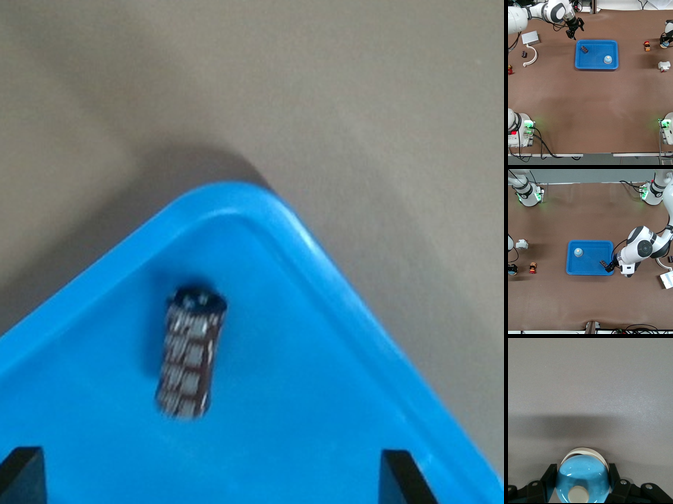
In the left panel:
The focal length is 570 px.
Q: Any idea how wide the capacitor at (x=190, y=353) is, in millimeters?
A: 24 mm.
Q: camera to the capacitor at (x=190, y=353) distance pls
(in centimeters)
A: 26.8 cm.
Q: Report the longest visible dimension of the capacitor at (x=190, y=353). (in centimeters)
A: 6.6 cm.
